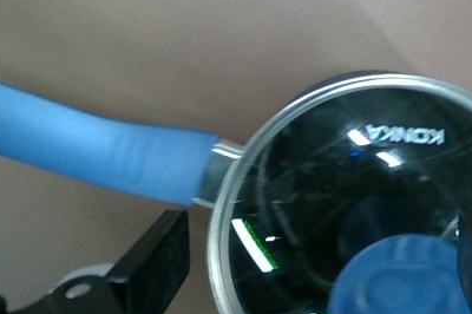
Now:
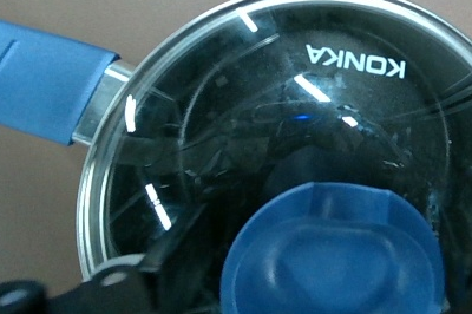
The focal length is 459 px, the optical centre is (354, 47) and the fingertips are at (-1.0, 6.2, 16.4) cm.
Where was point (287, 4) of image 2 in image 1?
[348, 89]
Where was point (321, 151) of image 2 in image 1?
[380, 198]
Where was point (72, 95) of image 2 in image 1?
[192, 172]
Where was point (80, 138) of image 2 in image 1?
[203, 202]
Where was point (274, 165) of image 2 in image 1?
[347, 211]
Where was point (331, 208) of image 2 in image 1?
[400, 254]
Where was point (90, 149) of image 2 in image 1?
[213, 211]
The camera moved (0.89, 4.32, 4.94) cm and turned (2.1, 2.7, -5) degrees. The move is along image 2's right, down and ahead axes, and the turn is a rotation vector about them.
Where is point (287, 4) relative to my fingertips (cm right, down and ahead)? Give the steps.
In image 1: (348, 89)
Lens distortion: small
Corrected for the turn = (348, 89) rotated by (-2.1, -2.7, 5) degrees = (322, 104)
Shift in y = 104 - 4 = 100 px
Pixels from centre = 104 - 47 = 57 px
Depth = (focal length · move down - pixels from centre · move ahead) / shift = (459 · 4.32 - 57 · 4.94) / 100 = (1982.88 - 281.58) / 100 = 1701.3 / 100 = 17.0 cm
Right of the camera = (x - centre x) · depth / focal length = (287 - 354) · 17.0 / 459 = -2.5 cm
Down from the camera = (y - centre y) · depth / focal length = (4 - 47) · 17.0 / 459 = -1.6 cm
From the fingertips = (right, down, depth) - fingertips = (-2.5, -1.6, 17.0) - (-1.0, 6.2, 16.4) = (-1.5, -7.8, 0.6) cm
Between the fingers? no
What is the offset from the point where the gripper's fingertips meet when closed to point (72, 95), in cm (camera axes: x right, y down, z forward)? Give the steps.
In image 1: (192, 172)
Lens distortion: small
Corrected for the turn = (192, 172) rotated by (-2.1, -2.7, 5) degrees = (154, 177)
Shift in x = 154 - 72 = 82 px
Pixels from centre = 154 - 354 = -200 px
Depth = (focal length · move right - pixels from centre · move ahead) / shift = (459 · 0.89 - (-200) · 4.94) / 82 = (408.51 - (-988)) / 82 = 1396.51 / 82 = 17.0 cm
Right of the camera = (x - centre x) · depth / focal length = (72 - 354) · 17.0 / 459 = -10.4 cm
Down from the camera = (y - centre y) · depth / focal length = (95 - 47) · 17.0 / 459 = 1.8 cm
From the fingertips = (right, down, depth) - fingertips = (-10.4, 1.8, 17.0) - (-1.0, 6.2, 16.4) = (-9.4, -4.4, 0.6) cm
Between the fingers? no
